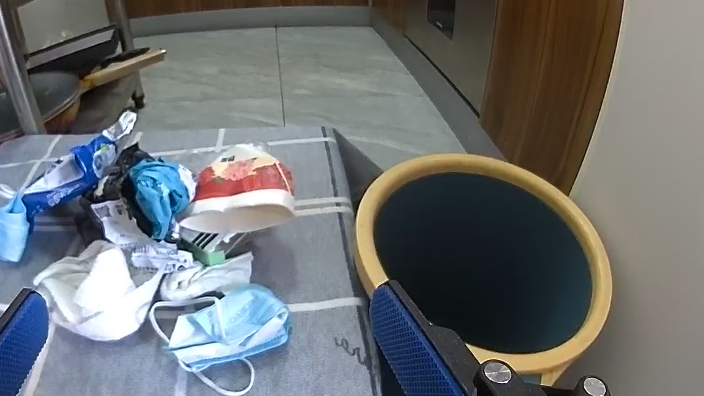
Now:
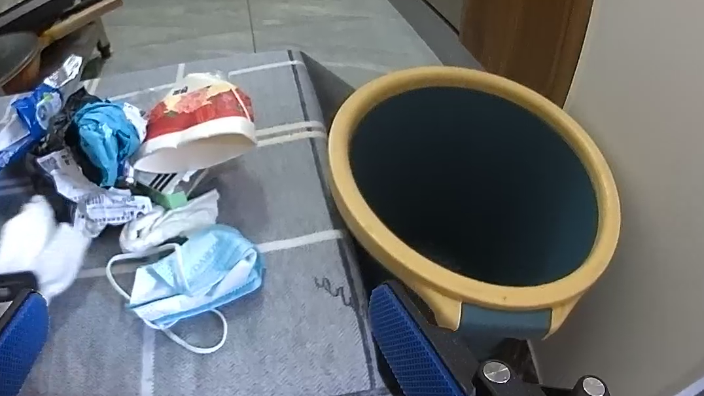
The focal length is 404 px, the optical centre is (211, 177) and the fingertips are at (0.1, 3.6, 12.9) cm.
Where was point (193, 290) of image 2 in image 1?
[229, 339]
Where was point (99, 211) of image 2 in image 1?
[143, 260]
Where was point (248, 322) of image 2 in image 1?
[273, 372]
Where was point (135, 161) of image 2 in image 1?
[181, 218]
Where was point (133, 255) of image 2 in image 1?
[172, 303]
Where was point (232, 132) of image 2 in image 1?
[275, 203]
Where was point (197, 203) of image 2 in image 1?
[234, 263]
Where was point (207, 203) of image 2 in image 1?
[243, 264]
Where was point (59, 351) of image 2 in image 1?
[94, 385]
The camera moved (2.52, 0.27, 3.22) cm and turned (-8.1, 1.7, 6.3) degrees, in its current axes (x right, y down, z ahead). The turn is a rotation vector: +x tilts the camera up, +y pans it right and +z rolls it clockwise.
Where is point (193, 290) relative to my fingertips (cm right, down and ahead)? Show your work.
Same point in image 1: (229, 339)
Lens distortion: too large to triangulate
Depth by eye ~ 23.2 cm
Right of the camera ~ -1.0 cm
Down from the camera ~ 6.7 cm
Offset = (right, down, depth) - fingertips = (-1.0, 6.7, 23.2) - (0.1, 3.6, 12.9) = (-1.1, 3.1, 10.3) cm
Between the fingers? no
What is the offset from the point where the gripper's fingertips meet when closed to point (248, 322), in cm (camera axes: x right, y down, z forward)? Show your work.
Same point in image 1: (273, 372)
Lens distortion: too large to triangulate
Depth by eye ~ 24.2 cm
Right of the camera ~ 2.3 cm
Down from the camera ~ 9.1 cm
Offset = (right, down, depth) - fingertips = (2.3, 9.1, 24.2) - (0.1, 3.6, 12.9) = (2.2, 5.5, 11.3) cm
Between the fingers? no
